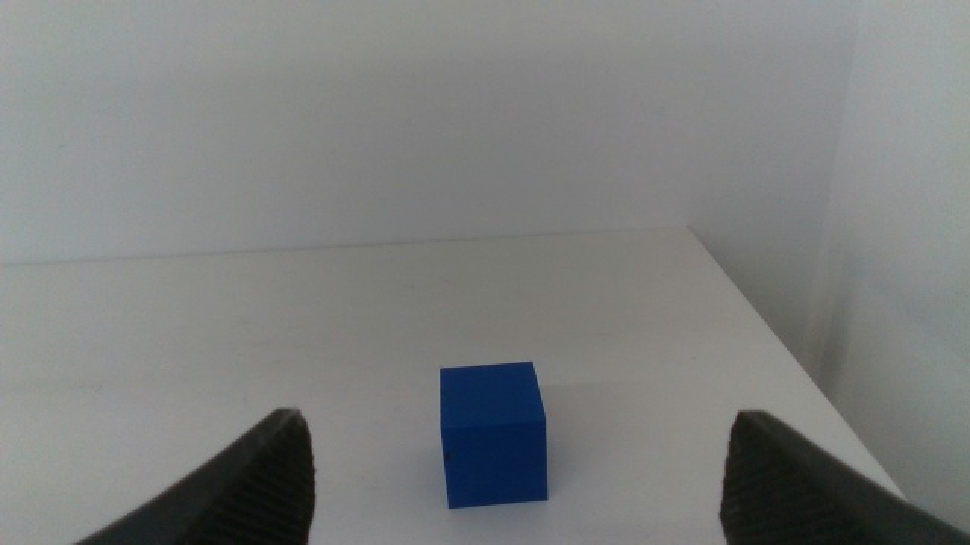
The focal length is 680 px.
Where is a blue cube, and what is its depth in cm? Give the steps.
Pixel: (493, 415)
Endpoints: (488, 365), (499, 504)
Apparent size = √((499 - 488)² + (504 - 365)²) = 139 px
Physical size ≈ 6.8 cm
Distance from the camera = focal length × physical size / apparent size = 680 × 6.8 / 139 = 33.3 cm
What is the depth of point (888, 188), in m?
0.550
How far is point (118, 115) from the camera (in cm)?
61.1
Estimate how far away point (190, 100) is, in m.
0.605
